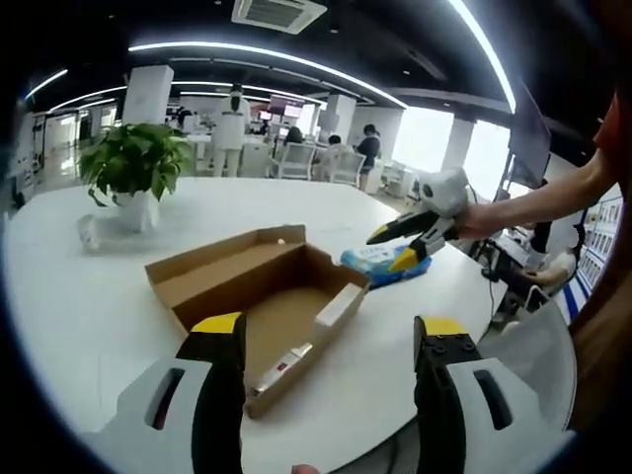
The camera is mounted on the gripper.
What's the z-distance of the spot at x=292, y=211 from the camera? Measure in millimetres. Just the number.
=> 784
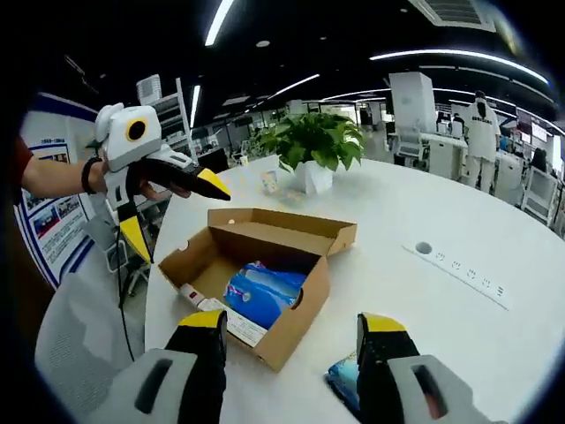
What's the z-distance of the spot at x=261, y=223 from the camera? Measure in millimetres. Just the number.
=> 506
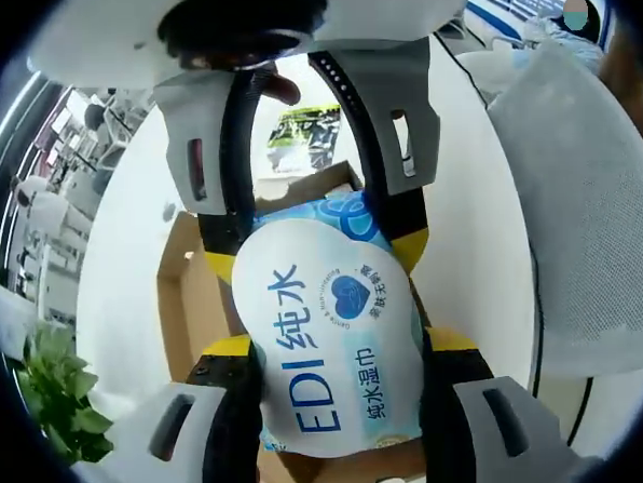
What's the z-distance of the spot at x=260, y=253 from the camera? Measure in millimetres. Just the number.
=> 97
